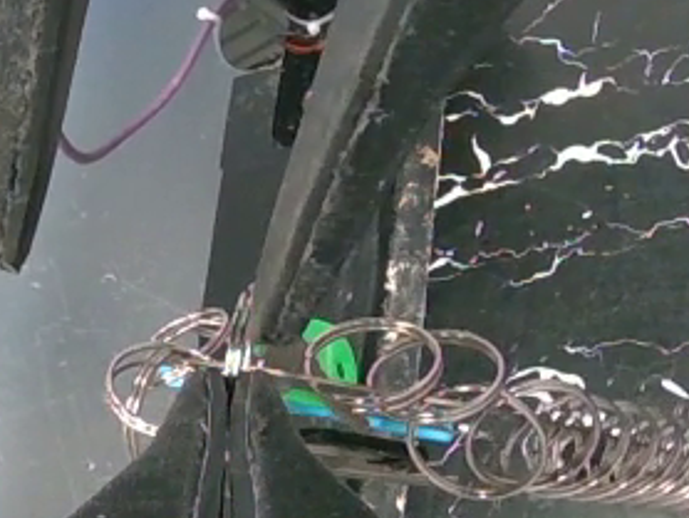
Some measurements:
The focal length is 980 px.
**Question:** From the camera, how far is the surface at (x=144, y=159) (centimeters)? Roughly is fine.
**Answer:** I'd say 66 centimeters.

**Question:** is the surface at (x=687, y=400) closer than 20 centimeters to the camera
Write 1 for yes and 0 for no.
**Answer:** 0

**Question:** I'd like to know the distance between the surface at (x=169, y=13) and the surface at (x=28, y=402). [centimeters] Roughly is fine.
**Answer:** Just about 30 centimeters.

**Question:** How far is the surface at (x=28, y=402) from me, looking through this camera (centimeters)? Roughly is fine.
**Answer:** Approximately 66 centimeters.

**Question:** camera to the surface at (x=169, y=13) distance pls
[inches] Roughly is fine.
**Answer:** Maybe 27 inches.

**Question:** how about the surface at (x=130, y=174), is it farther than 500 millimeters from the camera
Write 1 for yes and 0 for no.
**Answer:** 1

